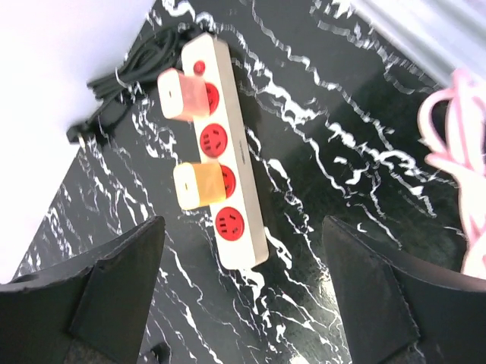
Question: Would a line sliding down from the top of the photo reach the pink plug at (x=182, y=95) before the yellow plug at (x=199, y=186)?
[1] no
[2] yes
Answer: 2

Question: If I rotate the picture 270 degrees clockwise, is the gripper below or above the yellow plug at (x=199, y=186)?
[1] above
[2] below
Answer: 1

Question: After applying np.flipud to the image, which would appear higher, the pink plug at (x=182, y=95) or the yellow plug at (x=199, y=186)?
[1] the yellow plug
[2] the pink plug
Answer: 1

